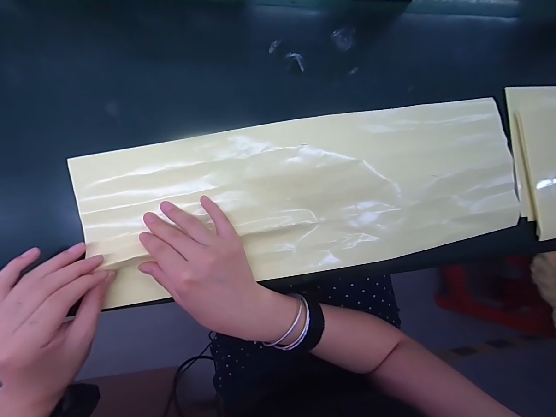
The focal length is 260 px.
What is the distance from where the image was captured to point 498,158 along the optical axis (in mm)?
312

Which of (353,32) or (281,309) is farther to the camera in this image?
(353,32)

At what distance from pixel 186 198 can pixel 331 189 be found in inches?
6.08

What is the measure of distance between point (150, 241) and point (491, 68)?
47.8cm

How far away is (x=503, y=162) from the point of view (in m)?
0.32

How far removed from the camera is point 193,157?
26.4 centimetres

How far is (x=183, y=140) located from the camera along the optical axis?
0.857ft

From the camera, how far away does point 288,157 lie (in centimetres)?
27.1

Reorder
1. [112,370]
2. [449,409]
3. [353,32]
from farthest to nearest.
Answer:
[112,370], [353,32], [449,409]

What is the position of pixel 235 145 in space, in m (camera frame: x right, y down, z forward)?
(-0.044, -0.065, 0.267)

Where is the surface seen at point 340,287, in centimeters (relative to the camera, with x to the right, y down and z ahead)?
(9.2, 11.7, 38.1)

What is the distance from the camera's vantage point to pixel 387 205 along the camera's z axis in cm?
28.0

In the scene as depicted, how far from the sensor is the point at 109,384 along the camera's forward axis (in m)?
0.54

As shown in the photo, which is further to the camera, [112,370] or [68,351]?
[112,370]

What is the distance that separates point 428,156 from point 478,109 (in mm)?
96

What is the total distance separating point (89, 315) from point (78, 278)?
35 millimetres

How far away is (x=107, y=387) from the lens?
532 mm

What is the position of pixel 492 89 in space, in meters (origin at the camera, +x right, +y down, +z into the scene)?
(0.277, -0.153, 0.333)

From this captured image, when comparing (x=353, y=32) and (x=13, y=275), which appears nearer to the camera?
(x=13, y=275)

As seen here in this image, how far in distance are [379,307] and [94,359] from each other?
36.68 inches

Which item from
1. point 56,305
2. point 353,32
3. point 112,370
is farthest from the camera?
point 112,370

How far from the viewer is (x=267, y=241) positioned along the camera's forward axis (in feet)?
0.90
